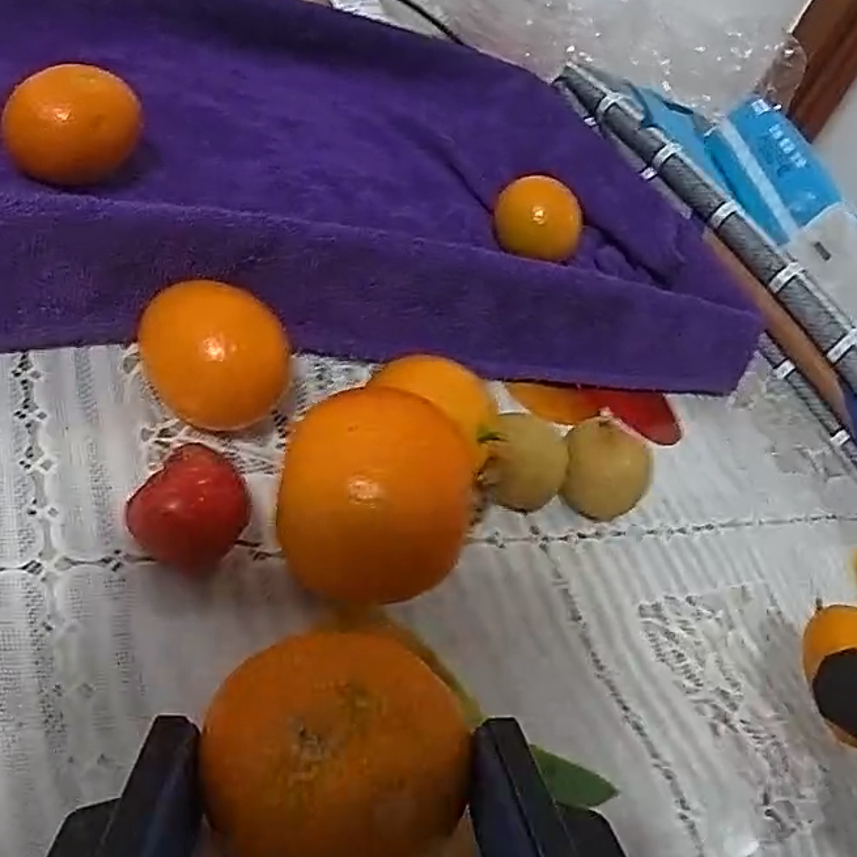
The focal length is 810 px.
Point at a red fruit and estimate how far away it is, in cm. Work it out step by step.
Position in the image: (192, 504)
Endpoints: (151, 559), (234, 462)
Span in the image = √((234 - 151)² + (559 - 462)²) = 128 px
Actual span ≈ 2.4 cm
Distance = focal length · actual span / span in the image = 810 · 2.4 / 128 = 15.2 cm
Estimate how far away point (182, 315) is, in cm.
16.5
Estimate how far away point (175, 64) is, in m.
0.292
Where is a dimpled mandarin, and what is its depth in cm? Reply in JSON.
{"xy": [332, 766], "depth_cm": 10.5}
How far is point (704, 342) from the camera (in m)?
0.271
